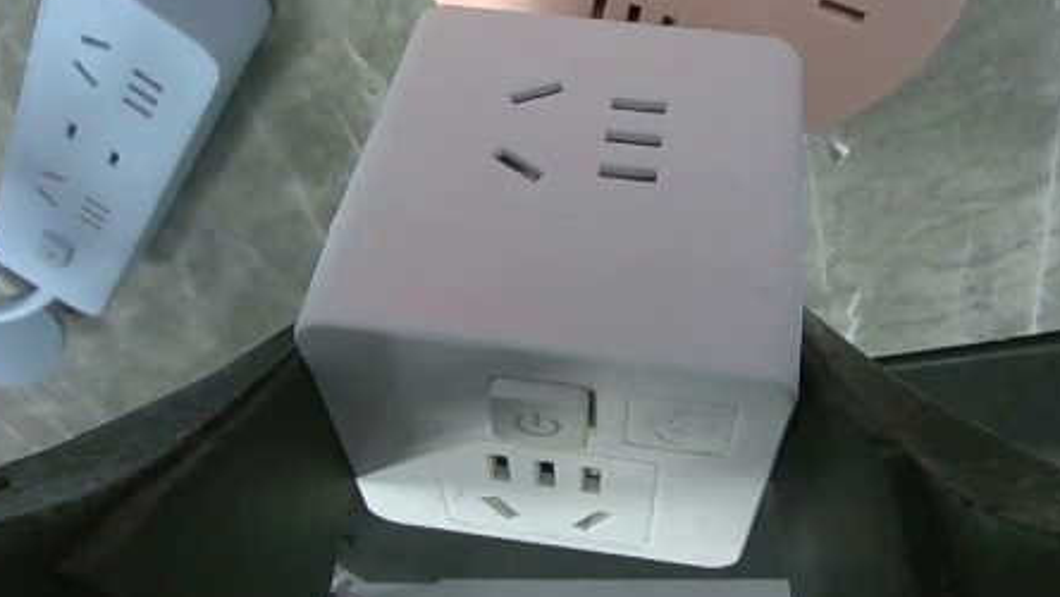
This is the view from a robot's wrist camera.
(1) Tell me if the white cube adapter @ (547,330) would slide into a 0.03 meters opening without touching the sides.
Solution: No.
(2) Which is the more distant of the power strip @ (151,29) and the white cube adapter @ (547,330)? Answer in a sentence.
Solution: I think the power strip.
